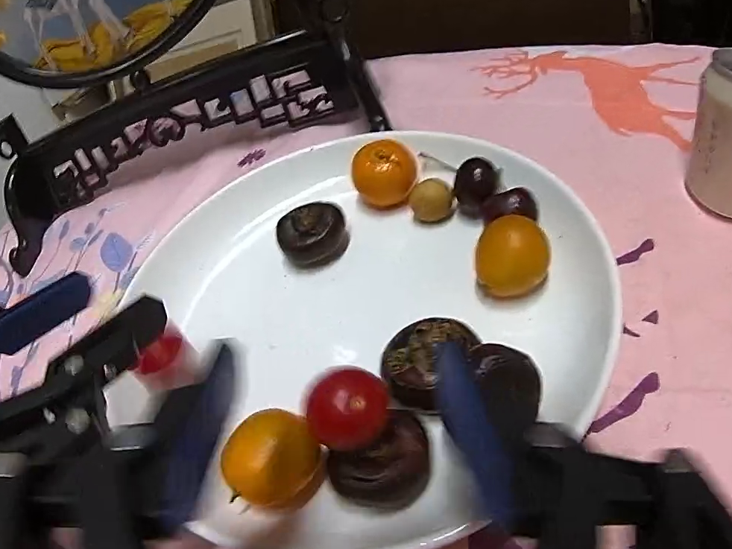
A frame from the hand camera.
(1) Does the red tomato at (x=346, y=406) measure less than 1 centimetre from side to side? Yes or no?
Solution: No.
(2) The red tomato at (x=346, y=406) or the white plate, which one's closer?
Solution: Pretty sure it's the red tomato.
